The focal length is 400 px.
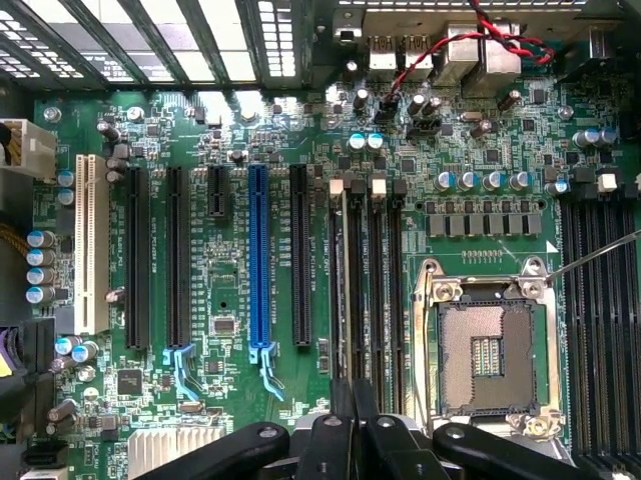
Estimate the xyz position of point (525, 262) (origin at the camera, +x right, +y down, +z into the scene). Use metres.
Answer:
(0.109, 0.009, 0.208)

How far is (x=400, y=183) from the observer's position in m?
0.191

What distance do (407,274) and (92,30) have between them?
0.176 meters

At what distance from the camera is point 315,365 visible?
0.202 metres

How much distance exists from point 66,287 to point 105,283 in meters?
0.022

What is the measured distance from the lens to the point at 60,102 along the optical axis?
20.2 cm

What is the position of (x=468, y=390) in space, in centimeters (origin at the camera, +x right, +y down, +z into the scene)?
(7.7, 7.5, 20.2)

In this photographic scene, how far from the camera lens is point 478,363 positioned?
0.203 meters

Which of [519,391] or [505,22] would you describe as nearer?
[505,22]

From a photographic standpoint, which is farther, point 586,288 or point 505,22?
point 586,288

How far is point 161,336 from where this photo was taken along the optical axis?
0.199m

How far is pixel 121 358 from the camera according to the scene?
19.7cm

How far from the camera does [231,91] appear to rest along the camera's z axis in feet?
0.678

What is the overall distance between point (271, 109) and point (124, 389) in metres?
0.162

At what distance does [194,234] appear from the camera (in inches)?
7.97

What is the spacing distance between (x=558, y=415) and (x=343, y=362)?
11.6 centimetres

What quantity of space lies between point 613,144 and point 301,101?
171 millimetres

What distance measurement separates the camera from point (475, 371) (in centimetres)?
20.3

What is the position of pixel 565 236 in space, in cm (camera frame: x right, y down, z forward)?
(13.1, -0.4, 20.8)

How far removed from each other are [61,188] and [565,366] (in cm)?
27.8
